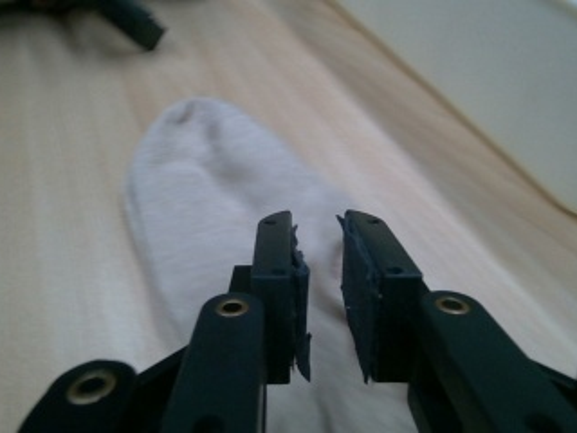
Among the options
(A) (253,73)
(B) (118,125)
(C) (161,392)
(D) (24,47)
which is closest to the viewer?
(C) (161,392)

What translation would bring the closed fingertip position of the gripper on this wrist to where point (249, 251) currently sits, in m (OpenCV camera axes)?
(-0.024, 0.009, 0.058)

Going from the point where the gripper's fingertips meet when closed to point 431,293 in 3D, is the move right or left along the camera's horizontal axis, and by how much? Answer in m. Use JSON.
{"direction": "right", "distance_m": 0.019}

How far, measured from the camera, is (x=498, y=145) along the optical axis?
19.2cm

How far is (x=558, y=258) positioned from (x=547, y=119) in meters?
0.057

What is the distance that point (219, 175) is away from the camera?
199 mm

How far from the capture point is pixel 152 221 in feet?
0.603

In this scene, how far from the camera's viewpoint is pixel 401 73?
241 mm

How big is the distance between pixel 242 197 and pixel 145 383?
5.25 inches

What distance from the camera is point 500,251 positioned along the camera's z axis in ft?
0.540

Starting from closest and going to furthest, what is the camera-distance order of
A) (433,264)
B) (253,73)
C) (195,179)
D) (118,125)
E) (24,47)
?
(433,264) → (195,179) → (118,125) → (253,73) → (24,47)

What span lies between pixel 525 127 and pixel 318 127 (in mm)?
99

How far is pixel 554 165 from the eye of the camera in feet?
0.547

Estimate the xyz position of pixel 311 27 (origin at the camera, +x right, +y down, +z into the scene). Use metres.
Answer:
(0.016, -0.135, 0.279)

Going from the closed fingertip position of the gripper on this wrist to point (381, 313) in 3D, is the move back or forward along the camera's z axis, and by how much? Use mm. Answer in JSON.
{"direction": "back", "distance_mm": 36}

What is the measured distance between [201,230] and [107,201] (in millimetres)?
53

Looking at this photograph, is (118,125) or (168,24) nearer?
(118,125)

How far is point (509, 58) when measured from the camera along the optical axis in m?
0.166

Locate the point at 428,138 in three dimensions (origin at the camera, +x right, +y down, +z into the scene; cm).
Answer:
(7.4, -4.1, 20.7)

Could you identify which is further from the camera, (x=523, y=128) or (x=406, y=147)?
(x=406, y=147)

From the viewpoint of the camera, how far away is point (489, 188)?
18.5cm

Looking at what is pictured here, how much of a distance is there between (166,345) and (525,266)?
146 mm

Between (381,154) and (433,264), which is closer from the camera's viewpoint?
(433,264)

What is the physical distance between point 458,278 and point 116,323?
138mm

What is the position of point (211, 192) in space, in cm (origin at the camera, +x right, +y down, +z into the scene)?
(-3.8, -1.2, 19.3)

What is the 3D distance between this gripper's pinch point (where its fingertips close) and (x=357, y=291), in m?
0.028

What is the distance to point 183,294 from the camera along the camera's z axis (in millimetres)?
160
